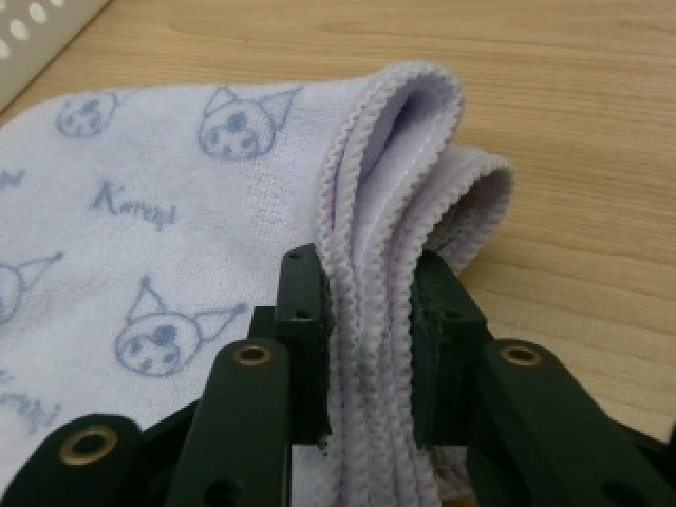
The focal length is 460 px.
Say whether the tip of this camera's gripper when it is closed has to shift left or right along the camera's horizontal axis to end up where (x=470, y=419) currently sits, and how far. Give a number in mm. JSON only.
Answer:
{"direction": "right", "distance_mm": 18}

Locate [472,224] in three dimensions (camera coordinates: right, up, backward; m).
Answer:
(0.030, 0.006, -0.104)

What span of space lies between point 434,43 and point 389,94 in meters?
0.106

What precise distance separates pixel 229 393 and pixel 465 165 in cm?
6.4

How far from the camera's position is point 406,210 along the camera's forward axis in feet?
0.300

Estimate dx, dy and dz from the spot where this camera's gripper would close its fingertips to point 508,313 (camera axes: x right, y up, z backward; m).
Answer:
(0.038, -0.006, -0.001)

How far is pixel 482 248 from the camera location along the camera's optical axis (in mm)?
106

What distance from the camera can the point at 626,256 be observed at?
0.116 m

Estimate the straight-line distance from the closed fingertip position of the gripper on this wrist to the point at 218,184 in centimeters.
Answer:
4.3

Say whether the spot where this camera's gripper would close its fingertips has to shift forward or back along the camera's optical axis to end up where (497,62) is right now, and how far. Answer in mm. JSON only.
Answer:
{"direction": "forward", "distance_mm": 52}

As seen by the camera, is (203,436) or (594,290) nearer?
(203,436)

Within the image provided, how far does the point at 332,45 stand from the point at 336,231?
133mm

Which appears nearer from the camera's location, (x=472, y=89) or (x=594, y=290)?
(x=594, y=290)

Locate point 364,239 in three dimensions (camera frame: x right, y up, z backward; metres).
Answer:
(0.005, 0.003, -0.088)

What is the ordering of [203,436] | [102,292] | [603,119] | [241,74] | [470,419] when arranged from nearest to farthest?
[203,436] < [470,419] < [102,292] < [603,119] < [241,74]

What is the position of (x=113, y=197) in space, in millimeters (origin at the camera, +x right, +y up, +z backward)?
(-62, 15, -123)

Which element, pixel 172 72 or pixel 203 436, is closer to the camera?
pixel 203 436

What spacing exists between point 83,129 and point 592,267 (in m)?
0.143

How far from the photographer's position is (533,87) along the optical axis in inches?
6.06

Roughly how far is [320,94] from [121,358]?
72mm

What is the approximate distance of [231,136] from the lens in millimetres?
116

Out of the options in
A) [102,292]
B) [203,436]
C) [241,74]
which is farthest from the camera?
[241,74]

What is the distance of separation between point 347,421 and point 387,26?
0.167 metres

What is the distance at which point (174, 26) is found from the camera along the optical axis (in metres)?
0.233

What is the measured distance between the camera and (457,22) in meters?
0.183

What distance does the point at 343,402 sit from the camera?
3.26 inches

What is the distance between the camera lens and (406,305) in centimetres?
8.7
